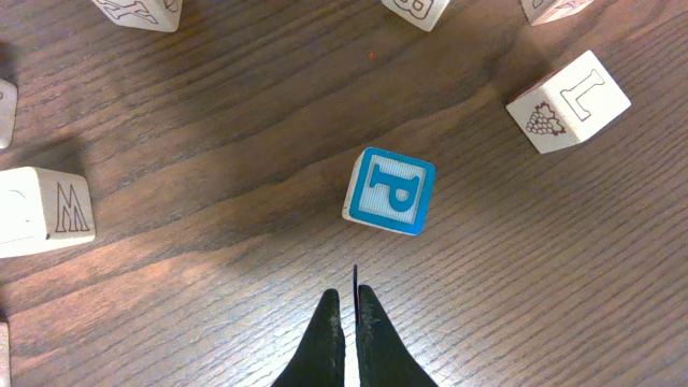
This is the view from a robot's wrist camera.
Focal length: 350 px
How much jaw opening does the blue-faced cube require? Around 0.032 metres, I'd say.
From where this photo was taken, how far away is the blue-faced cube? 0.137 metres or so.
